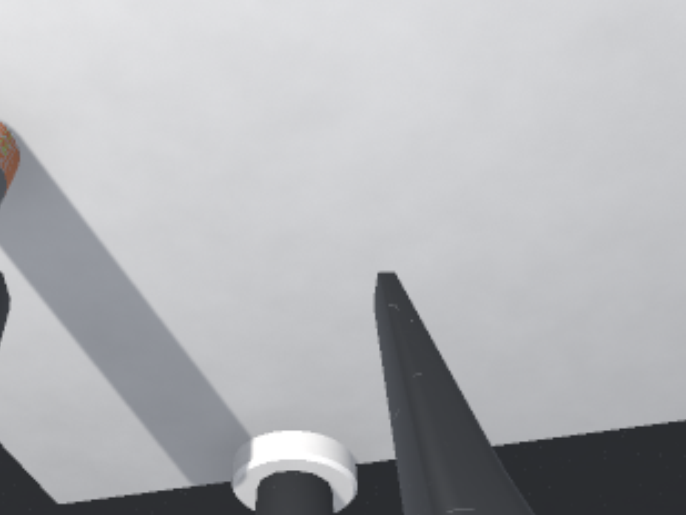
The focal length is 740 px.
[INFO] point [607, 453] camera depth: 179.8cm
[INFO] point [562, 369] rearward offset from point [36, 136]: 14.8cm
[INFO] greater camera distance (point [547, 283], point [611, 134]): point [547, 283]
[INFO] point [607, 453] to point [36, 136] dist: 169.0cm
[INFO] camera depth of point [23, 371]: 47.9cm
